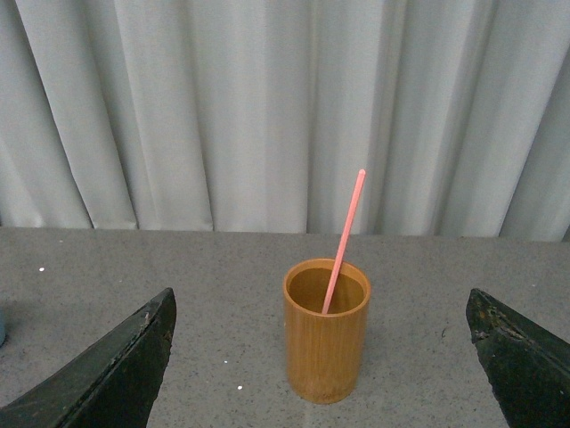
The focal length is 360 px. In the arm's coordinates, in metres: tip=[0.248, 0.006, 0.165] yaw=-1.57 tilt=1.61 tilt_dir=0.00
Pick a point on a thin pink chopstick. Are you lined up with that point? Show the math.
Thin pink chopstick: pixel (359, 185)
Going straight down, the gripper lands: below the picture
Gap right in the picture ≈ 0.062 m
Gap up in the picture ≈ 0.247 m
Picture right, in the arm's axes = (cos(yaw), sin(yaw)) = (cos(-1.57), sin(-1.57)) = (0.001, -1.000)
Picture up, in the arm's axes = (-sin(yaw), cos(yaw)) = (1.000, 0.001)
Move = gap right × picture right + gap up × picture up = 0.062 × (0.001, -1.000) + 0.247 × (1.000, 0.001) = (0.247, -0.062) m
New position = tip + move = (0.248, 0.006) + (0.247, -0.062) = (0.495, -0.056) m
Length of the move = √(0.247² + (-0.062)²) = 0.255 m
Lined up (within 0.02 m)? 0.255 ≥ 0.02, so no
